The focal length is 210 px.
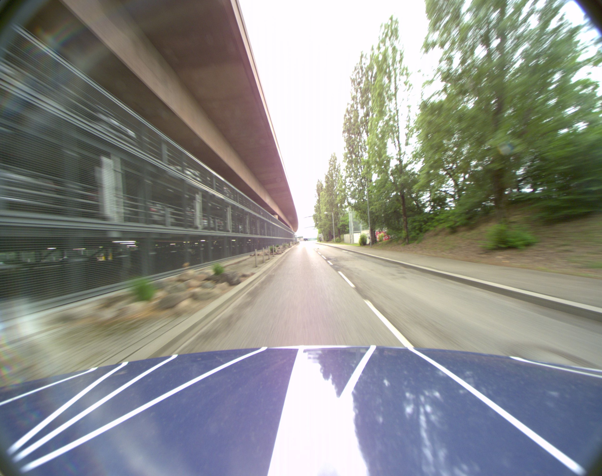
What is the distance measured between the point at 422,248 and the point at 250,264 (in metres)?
14.5

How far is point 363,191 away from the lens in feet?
91.2

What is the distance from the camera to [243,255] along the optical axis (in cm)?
1882

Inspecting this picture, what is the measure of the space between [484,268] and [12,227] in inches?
561

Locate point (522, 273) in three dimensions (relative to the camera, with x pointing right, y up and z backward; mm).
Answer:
(8004, -1191, -7663)

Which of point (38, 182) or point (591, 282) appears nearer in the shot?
point (38, 182)

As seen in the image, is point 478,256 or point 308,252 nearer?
point 478,256

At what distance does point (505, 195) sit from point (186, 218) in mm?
15631

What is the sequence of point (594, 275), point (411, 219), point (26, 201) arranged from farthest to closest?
point (411, 219) > point (594, 275) > point (26, 201)

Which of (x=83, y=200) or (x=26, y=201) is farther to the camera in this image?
(x=83, y=200)

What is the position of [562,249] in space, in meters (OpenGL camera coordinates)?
(10.59, -0.35, -8.61)

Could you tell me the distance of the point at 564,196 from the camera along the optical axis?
1065 centimetres

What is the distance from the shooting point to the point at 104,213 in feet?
19.9

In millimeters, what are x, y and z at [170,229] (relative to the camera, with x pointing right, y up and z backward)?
(-5679, 462, -9109)

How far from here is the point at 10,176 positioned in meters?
4.23

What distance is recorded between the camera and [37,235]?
4.51 m

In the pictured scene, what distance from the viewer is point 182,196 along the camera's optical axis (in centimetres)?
1157

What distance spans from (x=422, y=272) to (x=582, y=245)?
607 cm

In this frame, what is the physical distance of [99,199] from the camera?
603 centimetres

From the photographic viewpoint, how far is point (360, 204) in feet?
105

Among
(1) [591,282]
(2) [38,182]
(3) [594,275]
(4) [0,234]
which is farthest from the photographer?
(3) [594,275]

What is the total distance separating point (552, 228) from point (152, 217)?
1799 centimetres

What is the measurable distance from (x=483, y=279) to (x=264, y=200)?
30977mm
